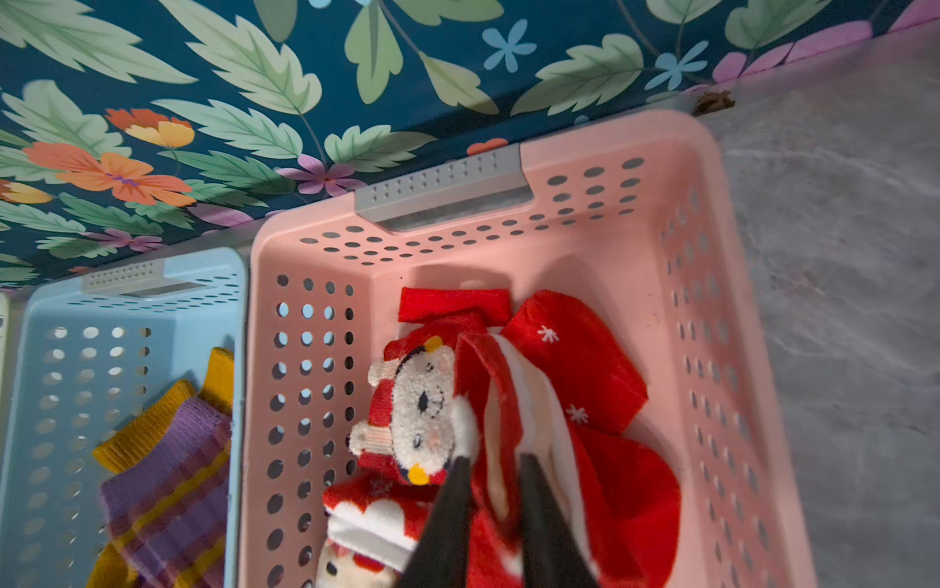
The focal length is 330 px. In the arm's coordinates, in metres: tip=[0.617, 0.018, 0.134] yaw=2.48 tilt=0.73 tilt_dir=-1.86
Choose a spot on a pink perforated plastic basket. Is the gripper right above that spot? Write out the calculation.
Pink perforated plastic basket: at (622, 235)
Where the gripper would land: (486, 473)
Gap right in the image ≈ 0.051 m
Gap up in the image ≈ 0.098 m
Image right, in the arm's axes = (cos(yaw), sin(yaw)) = (cos(2.48), sin(2.48)) = (-0.789, 0.614)
Image up, in the arm's axes = (-sin(yaw), cos(yaw)) = (-0.614, -0.789)
Move = gap right × image right + gap up × image up = 0.051 × (-0.789, 0.614) + 0.098 × (-0.614, -0.789) = (-0.100, -0.046) m
Target = tip + move = (0.617, 0.018) + (-0.100, -0.046) = (0.517, -0.028) m
Distance to move = √((-0.100)² + (-0.046)²) = 0.110 m
Lined up (within 0.02 m)? 0.110 ≥ 0.02, so no
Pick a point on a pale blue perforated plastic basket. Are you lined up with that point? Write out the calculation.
Pale blue perforated plastic basket: at (122, 329)
Where the gripper would land: (486, 473)
Gap right in the image ≈ -0.334 m
Gap up in the image ≈ 0.049 m
Image right, in the arm's axes = (cos(yaw), sin(yaw)) = (cos(2.48), sin(2.48)) = (-0.789, 0.614)
Image up, in the arm's axes = (-sin(yaw), cos(yaw)) = (-0.614, -0.789)
Move = gap right × image right + gap up × image up = -0.334 × (-0.789, 0.614) + 0.049 × (-0.614, -0.789) = (0.233, -0.244) m
Target = tip + move = (0.617, 0.018) + (0.233, -0.244) = (0.850, -0.226) m
Distance to move = √(0.233² + (-0.244)²) = 0.337 m
Lined up (within 0.02 m)? 0.337 ≥ 0.02, so no
